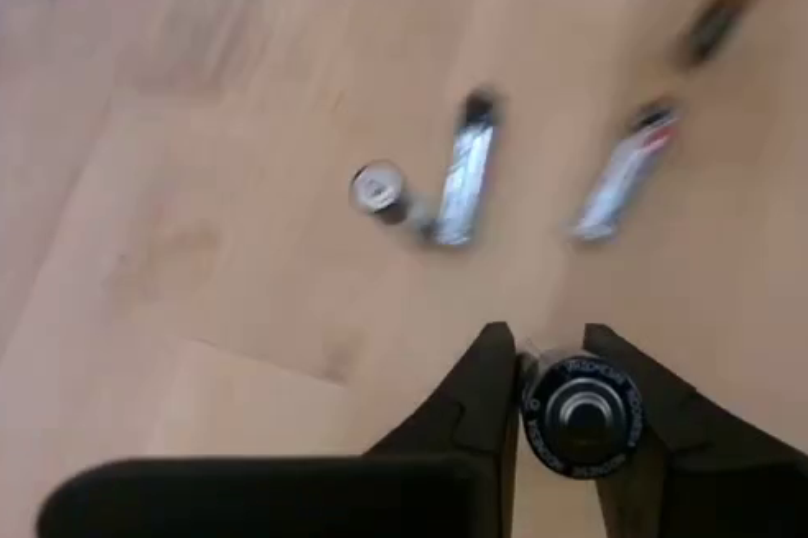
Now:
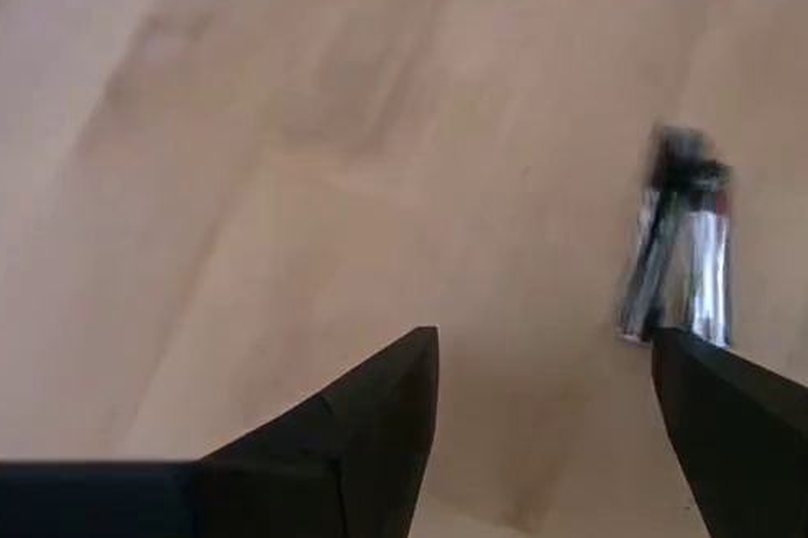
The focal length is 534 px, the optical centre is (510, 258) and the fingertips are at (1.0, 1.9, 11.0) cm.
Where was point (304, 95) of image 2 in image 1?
[150, 50]
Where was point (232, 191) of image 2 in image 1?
[90, 132]
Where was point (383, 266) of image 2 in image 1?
[221, 186]
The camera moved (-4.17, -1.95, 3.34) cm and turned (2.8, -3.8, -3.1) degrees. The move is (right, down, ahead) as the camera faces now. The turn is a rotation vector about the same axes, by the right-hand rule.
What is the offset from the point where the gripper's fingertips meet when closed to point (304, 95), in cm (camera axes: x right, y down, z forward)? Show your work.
In image 1: (150, 50)
Lens distortion: small
With the camera's turn undone = (150, 50) rotated by (-2.8, 3.8, 3.1) degrees = (215, 70)
Parallax in x = 215 − 304 = -89 px
Pixels from centre = 215 − 510 = -295 px
Depth = (focal length × move right − pixels from centre × move ahead) ÷ parallax = (534 × (-4.17) − (-295) × 3.34) ÷ (-89) = (-2226.78 − (-985.3)) ÷ (-89) = -1241.48 ÷ (-89) = 13.9 cm
Right of the camera = (x − centre x) × depth ÷ focal length = (304 − 510) × 13.9 ÷ 534 = -5.4 cm
Down from the camera = (y − centre y) × depth ÷ focal length = (95 − 258) × 13.9 ÷ 534 = -4.2 cm
From the fingertips = (right, down, depth) − fingertips = (-5.4, -4.2, 13.9) − (1.0, 1.9, 11.0) = (-6.4, -6.1, 2.9) cm
Between the fingers? no
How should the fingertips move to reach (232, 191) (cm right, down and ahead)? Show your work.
In image 1: (90, 132)
Lens distortion: small
With the camera's turn undone = (90, 132) rotated by (-2.8, 3.8, 3.1) degrees = (155, 144)
Parallax in x = 155 − 232 = -77 px
Pixels from centre = 155 − 510 = -355 px
Depth = (focal length × move right − pixels from centre × move ahead) ÷ parallax = (534 × (-4.17) − (-355) × 3.34) ÷ (-77) = (-2226.78 − (-1185.7)) ÷ (-77) = -1041.08 ÷ (-77) = 13.5 cm
Right of the camera = (x − centre x) × depth ÷ focal length = (232 − 510) × 13.5 ÷ 534 = -7.0 cm
Down from the camera = (y − centre y) × depth ÷ focal length = (191 − 258) × 13.5 ÷ 534 = -1.7 cm
From the fingertips = (right, down, depth) − fingertips = (-7.0, -1.7, 13.5) − (1.0, 1.9, 11.0) = (-8.0, -3.6, 2.5) cm
Between the fingers? no
